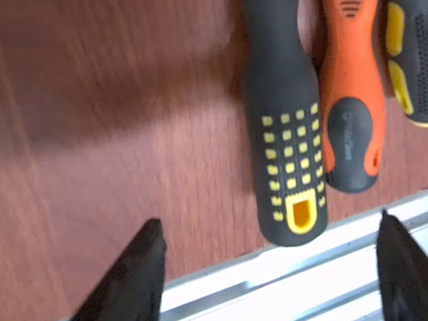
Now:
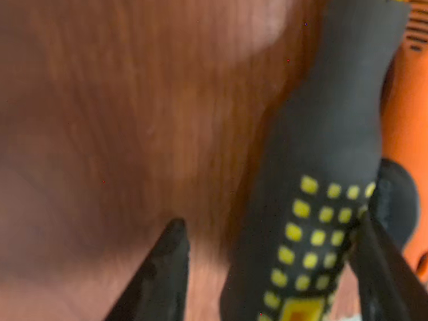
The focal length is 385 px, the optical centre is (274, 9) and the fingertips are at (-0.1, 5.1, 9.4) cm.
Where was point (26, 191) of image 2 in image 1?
[67, 155]
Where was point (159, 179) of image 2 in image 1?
[163, 134]
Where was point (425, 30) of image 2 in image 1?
[354, 2]
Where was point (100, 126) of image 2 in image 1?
[115, 101]
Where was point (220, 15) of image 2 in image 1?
[192, 10]
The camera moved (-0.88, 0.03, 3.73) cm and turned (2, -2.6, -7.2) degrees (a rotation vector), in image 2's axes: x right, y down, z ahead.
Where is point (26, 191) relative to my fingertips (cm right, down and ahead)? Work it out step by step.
Match in image 1: (67, 155)
Lens distortion: small
With the camera's turn undone = (67, 155) rotated by (-2, 2.6, 7.2) degrees = (69, 141)
Parallax in y = 141 - 191 = -50 px
Pixels from centre = 141 - 9 = 132 px
Depth = (focal length × move down - pixels from centre × move ahead) / parallax = (385 × 0.03 - 132 × 3.73) / (-50) = (11.55 - 492.36) / (-50) = -480.81 / (-50) = 9.6 cm
Right of the camera ≈ -6.2 cm
Down from the camera ≈ 4.2 cm
Offset = (right, down, depth) - fingertips = (-6.2, 4.2, 9.6) - (-0.1, 5.1, 9.4) = (-6.1, -0.9, 0.2) cm
Would closing now pinch that exact spot? no
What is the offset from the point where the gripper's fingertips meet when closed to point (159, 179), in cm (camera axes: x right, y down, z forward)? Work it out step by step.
Match in image 1: (163, 134)
Lens distortion: small
With the camera's turn undone = (163, 134) rotated by (-2, 2.6, 7.2) degrees = (165, 133)
Parallax in y = 133 - 179 = -46 px
Pixels from centre = 133 - 9 = 124 px
Depth = (focal length × move down - pixels from centre × move ahead) / parallax = (385 × 0.03 - 124 × 3.73) / (-46) = (11.55 - 462.52) / (-46) = -450.97 / (-46) = 9.8 cm
Right of the camera ≈ -2.9 cm
Down from the camera ≈ 4.1 cm
Offset = (right, down, depth) - fingertips = (-2.9, 4.1, 9.8) - (-0.1, 5.1, 9.4) = (-2.8, -1.0, 0.4) cm
Would closing now pinch that exact spot? maybe
